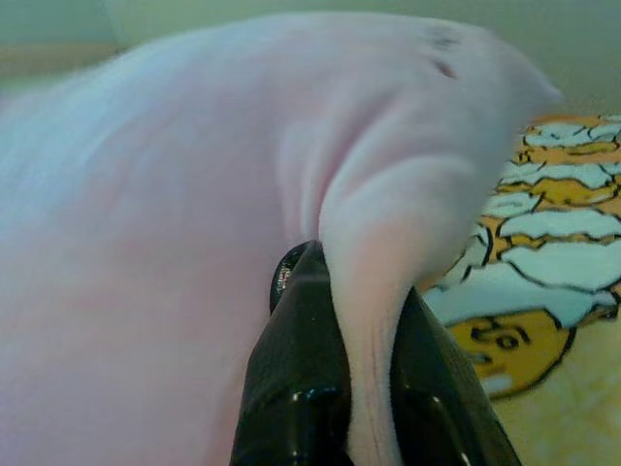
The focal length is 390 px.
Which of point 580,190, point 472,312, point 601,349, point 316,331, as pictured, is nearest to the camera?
point 316,331

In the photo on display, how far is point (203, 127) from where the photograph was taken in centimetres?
12.5

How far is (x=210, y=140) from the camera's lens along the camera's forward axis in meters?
0.12

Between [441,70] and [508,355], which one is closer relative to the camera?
[441,70]

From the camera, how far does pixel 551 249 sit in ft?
1.48

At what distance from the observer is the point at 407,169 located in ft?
0.31

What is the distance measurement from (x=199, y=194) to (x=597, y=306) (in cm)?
37.5

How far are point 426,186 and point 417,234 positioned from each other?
0.02m

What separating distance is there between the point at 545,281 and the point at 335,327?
0.41 metres

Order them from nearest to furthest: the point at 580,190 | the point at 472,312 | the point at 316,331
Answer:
the point at 316,331 → the point at 472,312 → the point at 580,190

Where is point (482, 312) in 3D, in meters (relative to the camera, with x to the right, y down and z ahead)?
(0.165, 0.076, 0.375)

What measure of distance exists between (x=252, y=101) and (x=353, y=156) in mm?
44

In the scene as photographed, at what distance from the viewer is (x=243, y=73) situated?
12.9cm

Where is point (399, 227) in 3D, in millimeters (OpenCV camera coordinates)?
(16, -1, 72)

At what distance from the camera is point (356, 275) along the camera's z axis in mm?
66

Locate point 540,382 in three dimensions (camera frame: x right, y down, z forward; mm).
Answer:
(170, 109, 289)

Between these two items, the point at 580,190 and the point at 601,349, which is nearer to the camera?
the point at 601,349

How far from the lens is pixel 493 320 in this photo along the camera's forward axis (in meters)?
0.36

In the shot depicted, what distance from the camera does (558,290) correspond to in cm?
37.9

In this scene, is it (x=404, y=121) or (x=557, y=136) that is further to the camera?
(x=557, y=136)

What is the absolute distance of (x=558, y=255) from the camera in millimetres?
435
